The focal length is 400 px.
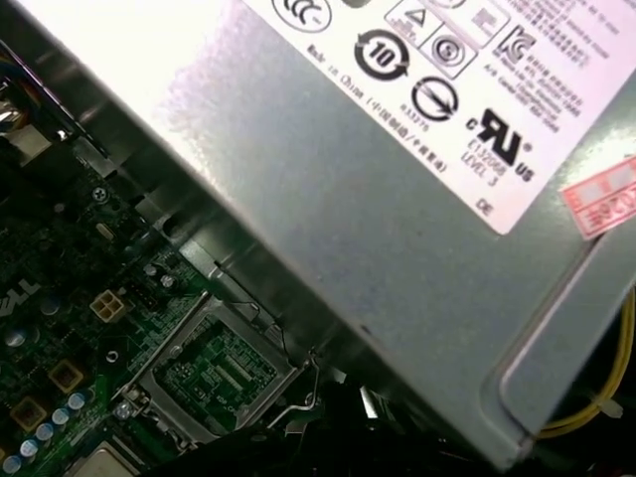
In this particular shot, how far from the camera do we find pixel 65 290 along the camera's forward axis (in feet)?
0.545

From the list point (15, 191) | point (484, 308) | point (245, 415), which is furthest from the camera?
point (245, 415)

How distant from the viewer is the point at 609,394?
0.124 meters

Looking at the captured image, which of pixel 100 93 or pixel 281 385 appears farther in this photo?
pixel 281 385

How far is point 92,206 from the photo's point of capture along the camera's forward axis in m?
0.175

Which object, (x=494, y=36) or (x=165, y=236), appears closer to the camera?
(x=494, y=36)

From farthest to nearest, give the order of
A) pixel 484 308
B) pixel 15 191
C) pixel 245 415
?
pixel 245 415 → pixel 15 191 → pixel 484 308

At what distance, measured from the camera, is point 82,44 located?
4.2 cm

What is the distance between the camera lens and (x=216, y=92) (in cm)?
4.3

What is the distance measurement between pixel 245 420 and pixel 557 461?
0.454 feet

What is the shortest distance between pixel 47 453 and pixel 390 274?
178 mm

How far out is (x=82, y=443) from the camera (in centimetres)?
15.5

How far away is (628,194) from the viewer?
1.91 inches

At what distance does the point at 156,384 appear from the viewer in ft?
0.537

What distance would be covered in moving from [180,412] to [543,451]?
167 millimetres

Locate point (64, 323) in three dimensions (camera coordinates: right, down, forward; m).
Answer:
(-0.106, 0.033, 0.164)

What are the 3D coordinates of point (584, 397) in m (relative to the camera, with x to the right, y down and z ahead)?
(0.091, 0.052, 0.132)

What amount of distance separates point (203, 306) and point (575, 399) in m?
0.148

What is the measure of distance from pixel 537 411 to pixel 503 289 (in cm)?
1.3

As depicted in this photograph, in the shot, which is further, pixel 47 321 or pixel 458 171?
pixel 47 321

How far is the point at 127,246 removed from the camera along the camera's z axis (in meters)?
0.174

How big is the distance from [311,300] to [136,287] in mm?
144

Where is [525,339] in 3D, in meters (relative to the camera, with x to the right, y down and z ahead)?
(0.023, 0.011, 0.043)
